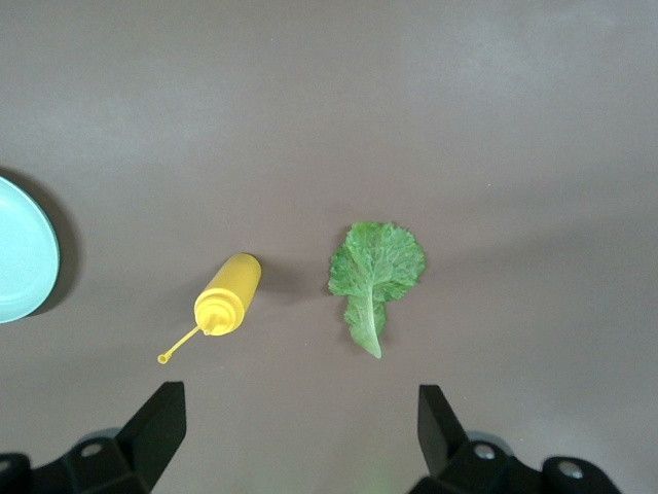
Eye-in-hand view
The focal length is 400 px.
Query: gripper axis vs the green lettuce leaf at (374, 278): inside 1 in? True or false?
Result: false
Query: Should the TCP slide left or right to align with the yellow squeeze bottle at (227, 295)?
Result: left
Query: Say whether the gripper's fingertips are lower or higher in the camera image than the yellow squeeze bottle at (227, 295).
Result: lower
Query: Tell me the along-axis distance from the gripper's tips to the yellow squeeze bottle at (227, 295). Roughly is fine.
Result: about 21 cm
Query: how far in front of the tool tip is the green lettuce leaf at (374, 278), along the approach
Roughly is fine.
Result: about 33 cm
